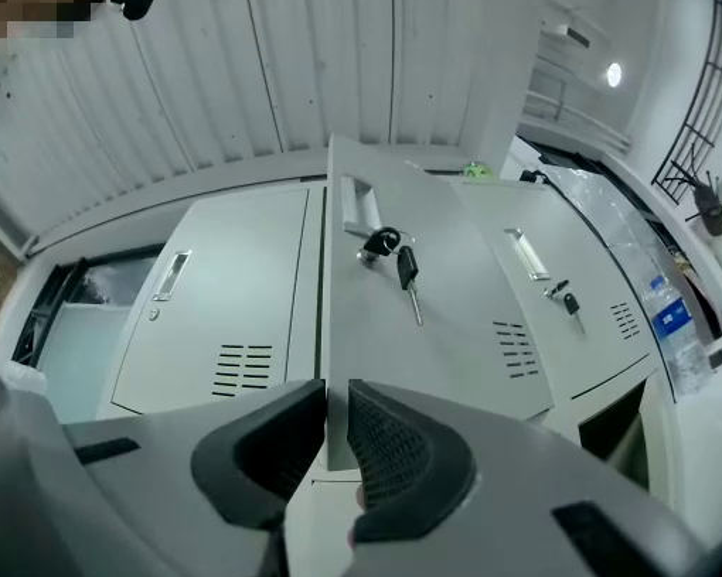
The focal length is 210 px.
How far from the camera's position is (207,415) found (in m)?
0.057

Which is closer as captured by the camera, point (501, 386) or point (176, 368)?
point (501, 386)

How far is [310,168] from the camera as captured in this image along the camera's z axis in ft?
3.900

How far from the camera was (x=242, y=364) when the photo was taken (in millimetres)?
208

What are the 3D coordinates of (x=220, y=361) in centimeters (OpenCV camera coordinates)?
(-15.8, 8.6, 20.8)

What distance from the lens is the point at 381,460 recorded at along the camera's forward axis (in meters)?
0.077

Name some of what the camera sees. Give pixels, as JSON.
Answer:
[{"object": "key", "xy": [407, 269]}, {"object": "open pale-grey metal locker door", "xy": [432, 297]}]

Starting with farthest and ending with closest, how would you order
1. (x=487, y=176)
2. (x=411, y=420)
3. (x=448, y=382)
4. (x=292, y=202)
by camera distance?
(x=487, y=176) → (x=292, y=202) → (x=448, y=382) → (x=411, y=420)

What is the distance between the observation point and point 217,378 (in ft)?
0.646

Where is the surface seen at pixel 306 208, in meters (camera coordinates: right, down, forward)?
(-0.095, -0.143, 0.356)

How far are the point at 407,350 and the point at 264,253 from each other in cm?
25.2

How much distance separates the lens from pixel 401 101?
1036 millimetres

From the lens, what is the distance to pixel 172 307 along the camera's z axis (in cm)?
24.2

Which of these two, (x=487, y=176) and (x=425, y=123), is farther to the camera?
(x=425, y=123)

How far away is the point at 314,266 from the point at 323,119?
1303mm

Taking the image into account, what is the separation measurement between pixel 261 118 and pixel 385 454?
157.6cm

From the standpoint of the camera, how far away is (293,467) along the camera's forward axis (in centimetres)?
7.5

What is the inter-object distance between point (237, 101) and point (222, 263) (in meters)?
1.331
